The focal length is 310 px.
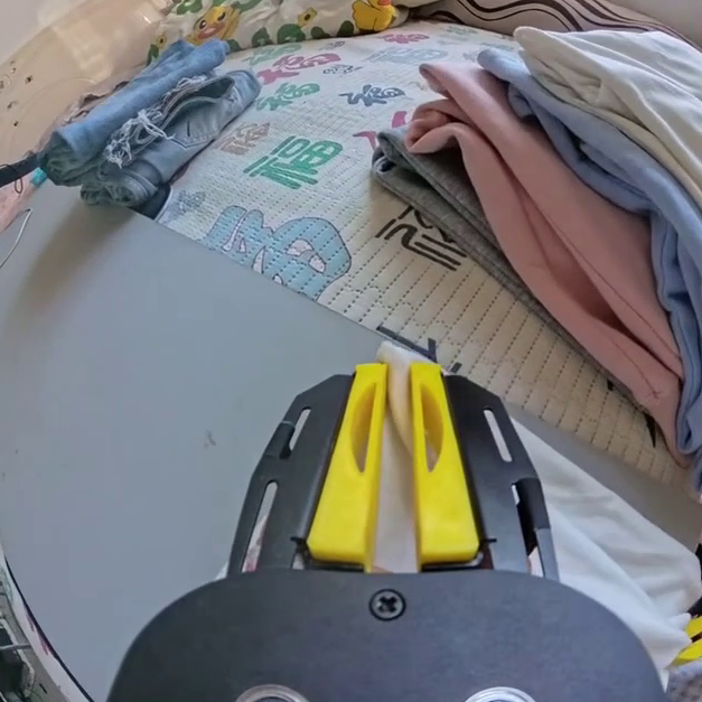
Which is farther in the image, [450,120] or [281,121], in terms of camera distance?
[281,121]

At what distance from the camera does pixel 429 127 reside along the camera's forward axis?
25.5 centimetres

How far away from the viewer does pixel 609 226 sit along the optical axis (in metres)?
0.18

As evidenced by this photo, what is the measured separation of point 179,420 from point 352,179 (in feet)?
1.03

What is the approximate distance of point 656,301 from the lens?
0.542 feet

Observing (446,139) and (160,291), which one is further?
(160,291)

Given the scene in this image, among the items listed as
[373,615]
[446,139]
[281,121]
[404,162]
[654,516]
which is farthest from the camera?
[281,121]

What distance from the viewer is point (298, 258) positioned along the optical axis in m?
0.30

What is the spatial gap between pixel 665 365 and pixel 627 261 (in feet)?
0.29

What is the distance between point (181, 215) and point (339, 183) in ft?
0.71

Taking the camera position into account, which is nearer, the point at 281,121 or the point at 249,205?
the point at 249,205

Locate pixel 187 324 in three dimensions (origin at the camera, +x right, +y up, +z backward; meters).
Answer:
(-0.162, 0.027, -0.291)

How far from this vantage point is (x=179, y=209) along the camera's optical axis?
1.255ft

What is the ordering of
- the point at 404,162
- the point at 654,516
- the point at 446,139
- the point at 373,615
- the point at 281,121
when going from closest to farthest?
the point at 373,615 < the point at 654,516 < the point at 446,139 < the point at 404,162 < the point at 281,121

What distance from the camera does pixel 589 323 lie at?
202 millimetres

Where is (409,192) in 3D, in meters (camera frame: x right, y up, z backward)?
(0.057, 0.166, -0.300)

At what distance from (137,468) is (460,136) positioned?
405 millimetres

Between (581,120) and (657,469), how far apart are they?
29.5 centimetres

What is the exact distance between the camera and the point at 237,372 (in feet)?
0.85

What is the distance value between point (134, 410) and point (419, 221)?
335 mm

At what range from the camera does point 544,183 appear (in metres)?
0.20

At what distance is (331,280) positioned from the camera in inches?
11.30

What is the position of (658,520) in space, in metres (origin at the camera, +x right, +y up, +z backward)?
(0.242, -0.138, -0.149)
